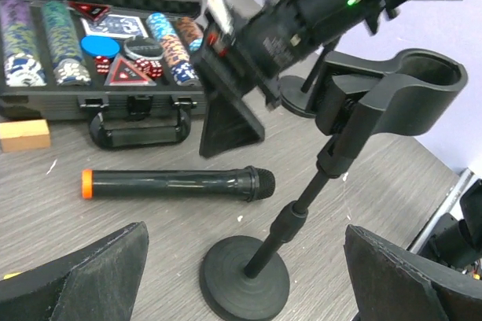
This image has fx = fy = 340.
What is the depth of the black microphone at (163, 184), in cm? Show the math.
Real size ≈ 23.7 cm
Opposite edges: (82, 184), (274, 184)
Apparent size = 274 - 82 = 192 px
Distance from the camera = focal length × real size / apparent size = 340 × 23.7 / 192 = 42.0 cm
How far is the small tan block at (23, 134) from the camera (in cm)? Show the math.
Real size ≈ 3.3 cm
Opposite edges: (22, 121), (25, 149)
Apparent size = √((25 - 22)² + (149 - 121)²) = 28 px
Distance from the camera = focal length × real size / apparent size = 340 × 3.3 / 28 = 40.1 cm
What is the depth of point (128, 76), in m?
0.468
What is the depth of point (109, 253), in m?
0.109
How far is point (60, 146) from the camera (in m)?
0.430
